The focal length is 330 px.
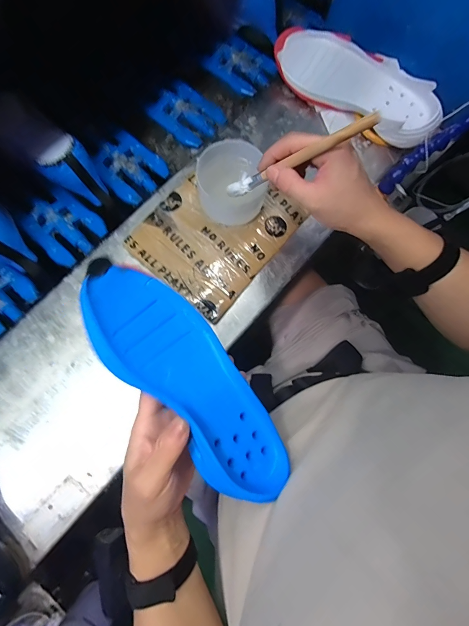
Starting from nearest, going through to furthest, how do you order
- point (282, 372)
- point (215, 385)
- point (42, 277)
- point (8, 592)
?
point (215, 385) → point (8, 592) → point (42, 277) → point (282, 372)

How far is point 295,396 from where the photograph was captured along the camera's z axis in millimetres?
402

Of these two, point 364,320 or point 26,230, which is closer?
point 26,230

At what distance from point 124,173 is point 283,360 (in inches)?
16.64

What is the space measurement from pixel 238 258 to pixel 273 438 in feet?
0.831

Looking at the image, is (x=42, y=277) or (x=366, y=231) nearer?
(x=366, y=231)

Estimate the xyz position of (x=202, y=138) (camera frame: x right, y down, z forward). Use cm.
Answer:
(-5.5, -30.2, 56.5)

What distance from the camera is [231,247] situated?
47.5cm

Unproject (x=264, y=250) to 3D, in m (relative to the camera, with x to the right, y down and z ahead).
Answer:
(0.043, -0.092, 0.480)

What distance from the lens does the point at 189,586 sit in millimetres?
329

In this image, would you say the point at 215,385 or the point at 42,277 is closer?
the point at 215,385

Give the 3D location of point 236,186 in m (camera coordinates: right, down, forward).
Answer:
(0.002, -0.148, 0.383)

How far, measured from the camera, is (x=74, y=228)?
1.660 ft

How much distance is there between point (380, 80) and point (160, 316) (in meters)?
0.518

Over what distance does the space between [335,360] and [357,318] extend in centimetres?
12.7

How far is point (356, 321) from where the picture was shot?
0.605m

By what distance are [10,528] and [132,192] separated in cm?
49.4

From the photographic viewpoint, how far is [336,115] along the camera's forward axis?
1.759 feet

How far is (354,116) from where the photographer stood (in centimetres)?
53.0

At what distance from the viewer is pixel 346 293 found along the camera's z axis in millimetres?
659

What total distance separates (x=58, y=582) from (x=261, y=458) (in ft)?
1.313

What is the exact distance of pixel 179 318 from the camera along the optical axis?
319mm

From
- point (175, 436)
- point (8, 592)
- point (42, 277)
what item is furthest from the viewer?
point (42, 277)
